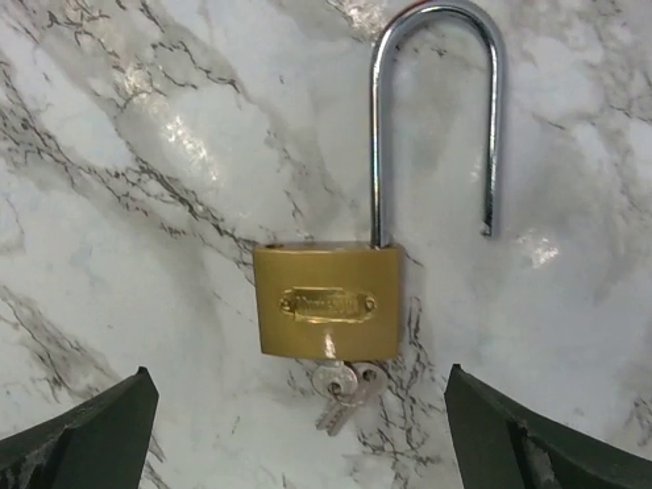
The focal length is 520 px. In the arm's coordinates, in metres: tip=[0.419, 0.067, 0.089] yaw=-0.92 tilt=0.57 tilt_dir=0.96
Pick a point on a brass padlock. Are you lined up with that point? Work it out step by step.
Brass padlock: at (329, 297)
Where the gripper would land: (332, 321)
Error right in the image ≈ -0.001 m
Error up in the image ≈ 0.011 m
Image right, in the arm's axes = (cos(yaw), sin(yaw)) = (cos(-0.92), sin(-0.92)) = (0.606, -0.796)
Image up, in the arm's axes = (-sin(yaw), cos(yaw)) = (0.796, 0.606)
Move = error right * image right + error up * image up = -0.001 * (0.606, -0.796) + 0.011 * (0.796, 0.606) = (0.008, 0.007) m
Goal = tip + move = (0.419, 0.067) + (0.008, 0.007) = (0.427, 0.074) m
Distance to move = sqrt(0.008^2 + 0.007^2) = 0.011 m
Lined up (within 0.02 m)? 0.011 < 0.02, so yes
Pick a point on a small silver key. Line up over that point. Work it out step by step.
Small silver key: at (370, 374)
Where the gripper would land: (332, 321)
Error right in the image ≈ 0.014 m
Error up in the image ≈ -0.028 m
Image right, in the arm's axes = (cos(yaw), sin(yaw)) = (cos(-0.92), sin(-0.92)) = (0.606, -0.796)
Image up, in the arm's axes = (-sin(yaw), cos(yaw)) = (0.796, 0.606)
Move = error right * image right + error up * image up = 0.014 * (0.606, -0.796) + (-0.028) * (0.796, 0.606) = (-0.014, -0.028) m
Goal = tip + move = (0.419, 0.067) + (-0.014, -0.028) = (0.405, 0.039) m
Distance to move = sqrt((-0.014)^2 + (-0.028)^2) = 0.031 m
Lined up already (within 0.02 m)? 0.031 >= 0.02, so no
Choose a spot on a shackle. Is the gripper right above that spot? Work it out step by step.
Shackle: at (488, 27)
Where the gripper would land: (332, 321)
Error right in the image ≈ 0.051 m
Error up in the image ≈ 0.103 m
Image right, in the arm's axes = (cos(yaw), sin(yaw)) = (cos(-0.92), sin(-0.92)) = (0.606, -0.796)
Image up, in the arm's axes = (-sin(yaw), cos(yaw)) = (0.796, 0.606)
Move = error right * image right + error up * image up = 0.051 * (0.606, -0.796) + 0.103 * (0.796, 0.606) = (0.113, 0.022) m
Goal = tip + move = (0.419, 0.067) + (0.113, 0.022) = (0.532, 0.089) m
Distance to move = sqrt(0.113^2 + 0.022^2) = 0.115 m
Lined up (within 0.02 m)? 0.115 >= 0.02, so no
